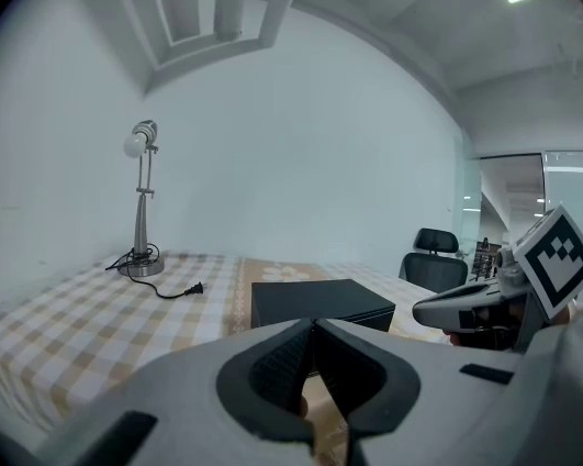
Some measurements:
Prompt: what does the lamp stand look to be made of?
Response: silver-coloured metal

Prompt: If I drew a straight line from the spot at pixel (x=345, y=148) to the box @ (x=322, y=301), how long would it be? Answer in a sentence.
Response: The distance from the spot at pixel (x=345, y=148) to the box @ (x=322, y=301) is 0.832 m.

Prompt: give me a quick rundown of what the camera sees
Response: A gripper camera view of a table with a checkered cloth, holding a desk lamp with its loose power cord and a dark box, with a white wall behind and an office chair and another gripper-like device with a black-and-white marker on the right.

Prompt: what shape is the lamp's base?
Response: round, like a disc

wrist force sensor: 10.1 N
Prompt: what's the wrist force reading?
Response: 10.1 N

Prompt: From this vantage point, how far off is the box @ (x=322, y=301)? Tell me briefly.
Response: Measured from the camera, the box @ (x=322, y=301) is 0.224 m away.

Prompt: Range to the spot at pixel (x=395, y=212)? Answer in a sentence.
Response: The spot at pixel (x=395, y=212) appears at a camera distance of 0.954 m.

Prompt: Can you tell how far the spot at pixel (x=264, y=152) is from the camera? Answer in a sentence.
Response: Seen from the camera, the spot at pixel (x=264, y=152) lies at a depth of 0.694 m.

